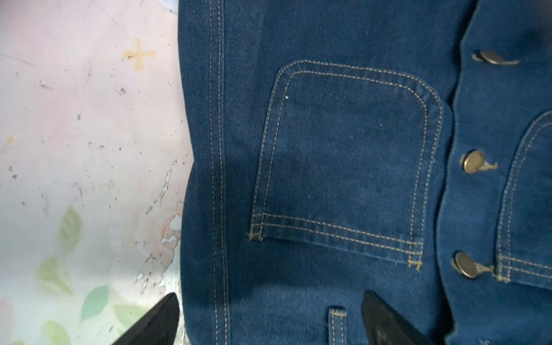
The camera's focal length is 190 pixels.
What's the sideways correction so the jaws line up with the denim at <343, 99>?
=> Around 5.4 centimeters right.
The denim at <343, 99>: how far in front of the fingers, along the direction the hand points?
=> About 8.3 centimeters.
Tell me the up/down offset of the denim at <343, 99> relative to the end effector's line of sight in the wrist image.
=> Jog 7.8 centimeters up.
